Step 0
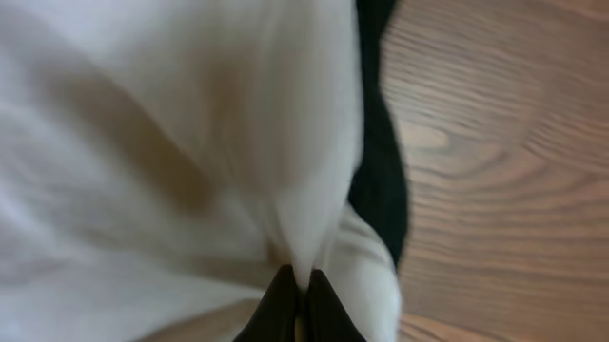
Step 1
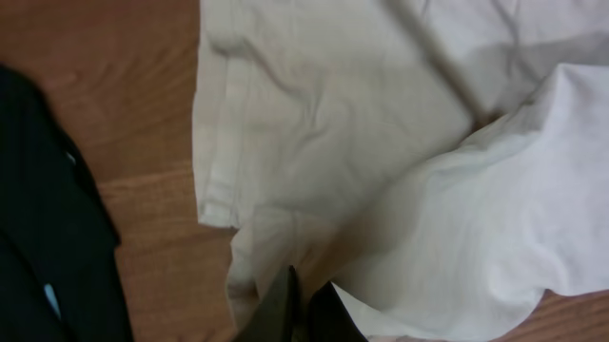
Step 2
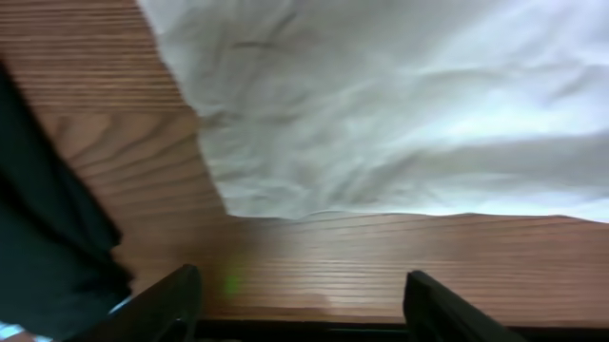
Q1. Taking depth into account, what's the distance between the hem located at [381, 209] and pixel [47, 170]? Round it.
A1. 8 in

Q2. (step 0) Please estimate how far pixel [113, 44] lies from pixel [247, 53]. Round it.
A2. 3 in

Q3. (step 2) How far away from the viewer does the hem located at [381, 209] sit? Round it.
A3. 8 in

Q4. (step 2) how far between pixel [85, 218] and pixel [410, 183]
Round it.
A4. 8 in

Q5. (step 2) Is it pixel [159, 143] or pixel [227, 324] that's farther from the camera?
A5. pixel [227, 324]

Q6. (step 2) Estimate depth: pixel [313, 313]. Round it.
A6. 11 in

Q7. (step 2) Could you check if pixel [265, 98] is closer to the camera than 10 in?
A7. yes

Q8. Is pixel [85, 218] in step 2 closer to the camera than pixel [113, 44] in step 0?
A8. no

